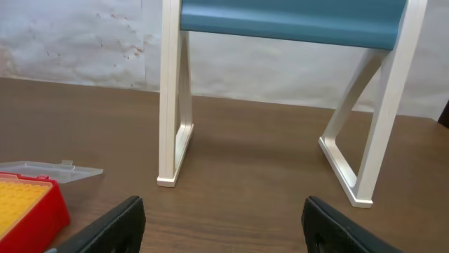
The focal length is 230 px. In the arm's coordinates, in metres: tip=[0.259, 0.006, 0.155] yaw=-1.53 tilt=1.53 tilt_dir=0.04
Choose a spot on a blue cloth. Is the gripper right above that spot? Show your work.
Blue cloth: at (356, 23)
Where the gripper would land: below the image
Error right in the image ~ 0.145 m
Error up in the image ~ 0.228 m
Image right, in the arm's axes = (cos(yaw), sin(yaw)) = (cos(-1.53), sin(-1.53)) = (0.041, -0.999)
Image up, in the arm's axes = (-sin(yaw), cos(yaw)) = (0.999, 0.041)
Move = error right * image right + error up * image up = 0.145 * (0.041, -0.999) + 0.228 * (0.999, 0.041) = (0.234, -0.136) m
Target = tip + move = (0.259, 0.006) + (0.234, -0.136) = (0.493, -0.130) m
Length of the move = sqrt(0.234**2 + (-0.136)**2) = 0.271 m
Lined up (within 0.02 m)? 0.271 >= 0.02, so no
